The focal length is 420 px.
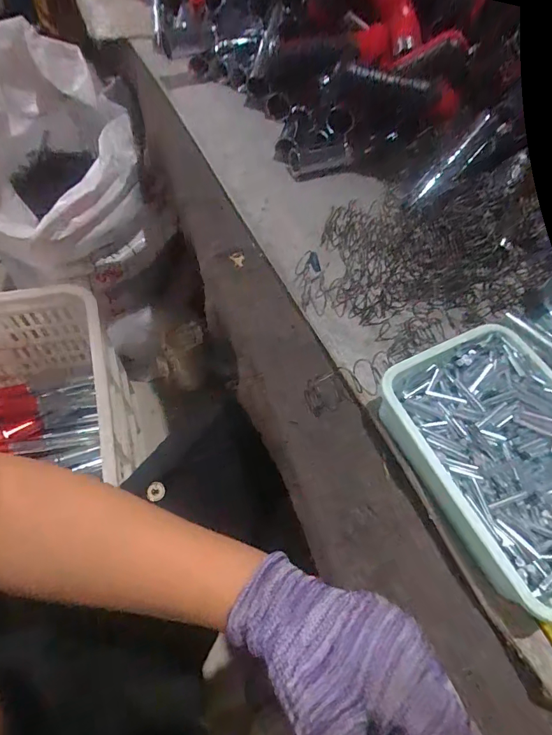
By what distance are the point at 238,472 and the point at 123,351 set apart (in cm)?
57.5

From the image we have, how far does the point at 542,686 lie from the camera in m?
0.246

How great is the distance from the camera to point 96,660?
13.63 inches

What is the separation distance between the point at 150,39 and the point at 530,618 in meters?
0.705

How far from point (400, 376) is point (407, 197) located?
20.8 cm

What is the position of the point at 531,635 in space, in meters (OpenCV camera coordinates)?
(0.156, 0.163, 0.259)

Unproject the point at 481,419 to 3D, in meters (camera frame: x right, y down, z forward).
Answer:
(0.137, 0.035, 0.282)

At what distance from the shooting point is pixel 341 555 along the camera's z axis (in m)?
0.275

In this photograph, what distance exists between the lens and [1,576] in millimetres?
247

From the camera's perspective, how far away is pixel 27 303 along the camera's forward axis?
68.4 centimetres

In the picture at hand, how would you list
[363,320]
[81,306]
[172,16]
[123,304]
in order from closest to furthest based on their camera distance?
[363,320]
[172,16]
[81,306]
[123,304]

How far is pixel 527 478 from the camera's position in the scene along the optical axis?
269 millimetres

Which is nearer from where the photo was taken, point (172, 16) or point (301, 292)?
point (301, 292)

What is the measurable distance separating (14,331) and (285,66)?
0.600m

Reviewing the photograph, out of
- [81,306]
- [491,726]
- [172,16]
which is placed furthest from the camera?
[81,306]

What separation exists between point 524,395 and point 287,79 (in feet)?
1.351

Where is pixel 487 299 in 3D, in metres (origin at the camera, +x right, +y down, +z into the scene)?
(0.192, -0.062, 0.384)

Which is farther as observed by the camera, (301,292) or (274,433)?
(301,292)

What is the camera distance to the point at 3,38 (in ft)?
2.108

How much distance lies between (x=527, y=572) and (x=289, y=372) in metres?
0.195

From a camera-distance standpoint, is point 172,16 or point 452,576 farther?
point 172,16

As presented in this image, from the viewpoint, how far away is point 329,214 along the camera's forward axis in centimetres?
40.7

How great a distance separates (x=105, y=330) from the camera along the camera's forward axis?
830 millimetres
